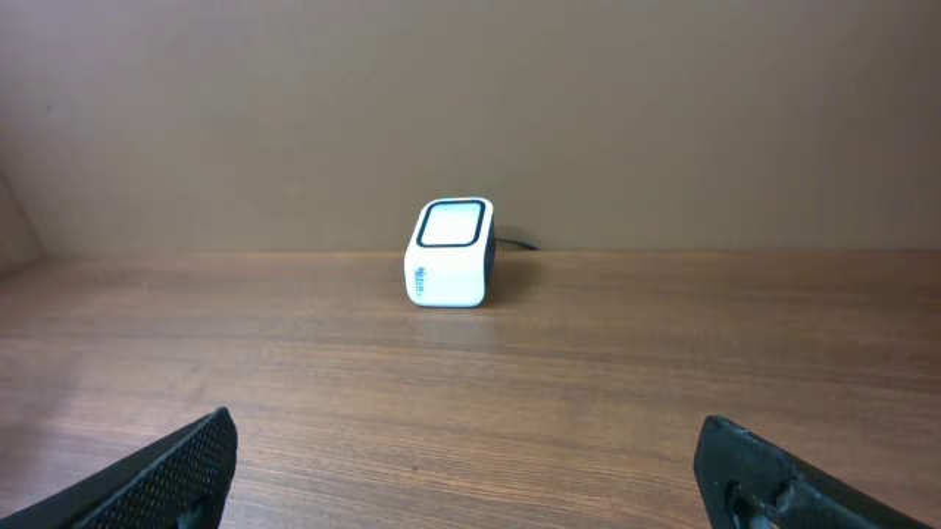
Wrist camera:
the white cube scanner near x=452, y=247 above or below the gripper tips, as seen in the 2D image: Above.
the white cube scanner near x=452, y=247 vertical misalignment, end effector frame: 128mm down.
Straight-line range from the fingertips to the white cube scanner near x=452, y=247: 425mm.
